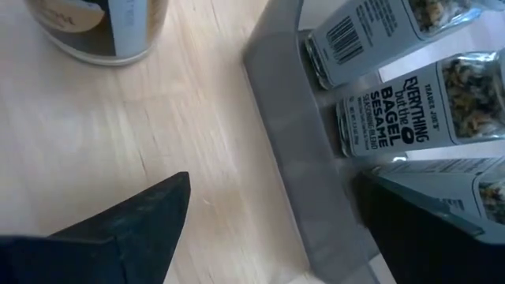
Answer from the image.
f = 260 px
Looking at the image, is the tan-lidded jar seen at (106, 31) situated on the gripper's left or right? It's left for the tan-lidded jar seen at (106, 31).
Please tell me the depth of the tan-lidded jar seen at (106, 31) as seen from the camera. The tan-lidded jar seen at (106, 31) sits about 10 cm away.
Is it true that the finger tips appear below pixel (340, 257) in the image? No.
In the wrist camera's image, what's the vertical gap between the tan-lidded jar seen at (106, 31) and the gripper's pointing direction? I'd say 6 cm up.
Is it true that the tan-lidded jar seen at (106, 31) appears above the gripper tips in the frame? Yes.
